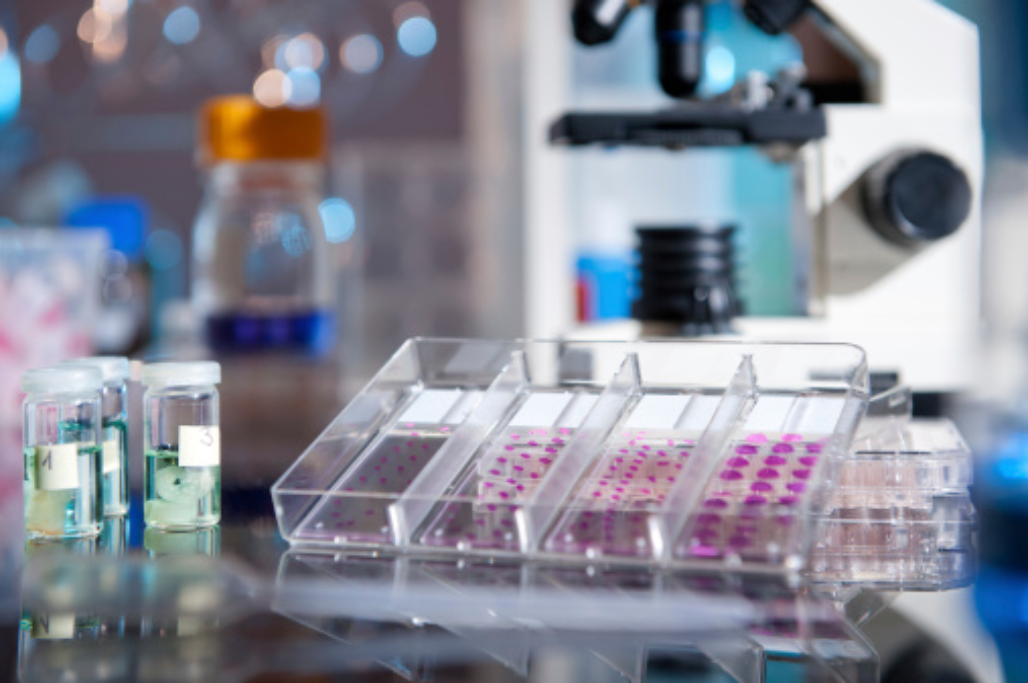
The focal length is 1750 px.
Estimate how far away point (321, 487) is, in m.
0.344
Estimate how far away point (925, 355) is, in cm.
51.8
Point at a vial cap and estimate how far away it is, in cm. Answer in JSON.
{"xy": [61, 380], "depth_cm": 35.5}
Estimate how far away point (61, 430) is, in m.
0.359
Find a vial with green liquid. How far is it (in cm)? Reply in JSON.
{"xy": [61, 452], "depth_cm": 35.5}
